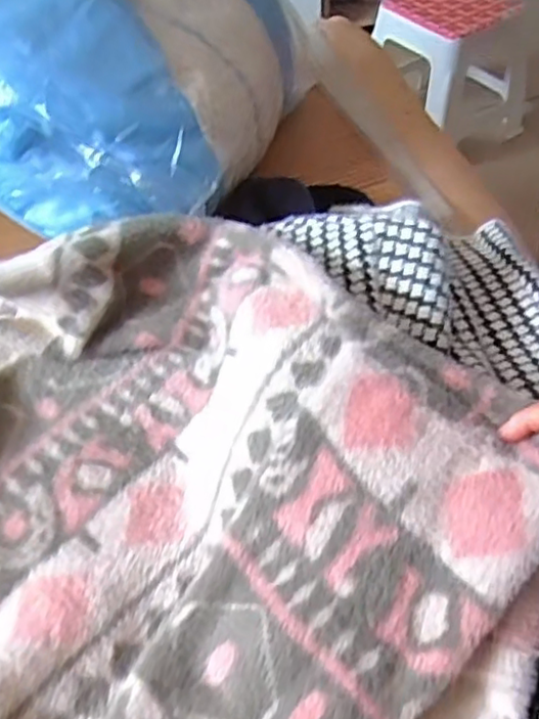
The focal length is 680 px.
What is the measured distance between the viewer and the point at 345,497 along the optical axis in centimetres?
43.5

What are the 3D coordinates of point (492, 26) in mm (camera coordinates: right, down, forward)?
(488, -729, 1442)

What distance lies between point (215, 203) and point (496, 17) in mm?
1104

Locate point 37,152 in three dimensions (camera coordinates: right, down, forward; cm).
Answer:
(-21.0, -18.8, 61.0)

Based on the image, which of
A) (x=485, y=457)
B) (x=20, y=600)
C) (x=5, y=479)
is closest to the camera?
(x=485, y=457)

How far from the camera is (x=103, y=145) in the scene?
60.5cm

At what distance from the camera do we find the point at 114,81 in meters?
0.599

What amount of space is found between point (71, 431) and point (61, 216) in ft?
0.667

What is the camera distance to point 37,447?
21.83 inches

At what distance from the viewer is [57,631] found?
0.463 m

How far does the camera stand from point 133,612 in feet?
1.574

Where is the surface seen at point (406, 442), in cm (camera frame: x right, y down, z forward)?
(8.6, 5.1, 43.1)

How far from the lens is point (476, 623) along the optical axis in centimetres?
40.6

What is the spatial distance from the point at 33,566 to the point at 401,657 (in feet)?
0.857

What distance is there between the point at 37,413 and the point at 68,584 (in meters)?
0.157

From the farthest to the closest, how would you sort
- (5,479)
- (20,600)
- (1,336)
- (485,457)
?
(1,336)
(5,479)
(20,600)
(485,457)

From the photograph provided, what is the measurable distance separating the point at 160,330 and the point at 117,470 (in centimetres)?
13.4

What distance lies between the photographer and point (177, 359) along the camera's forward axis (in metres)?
0.604

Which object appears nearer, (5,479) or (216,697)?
(216,697)

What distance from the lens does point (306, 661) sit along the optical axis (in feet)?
1.374

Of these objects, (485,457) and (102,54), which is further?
(102,54)

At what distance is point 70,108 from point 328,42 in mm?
555

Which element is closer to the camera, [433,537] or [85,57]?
[433,537]
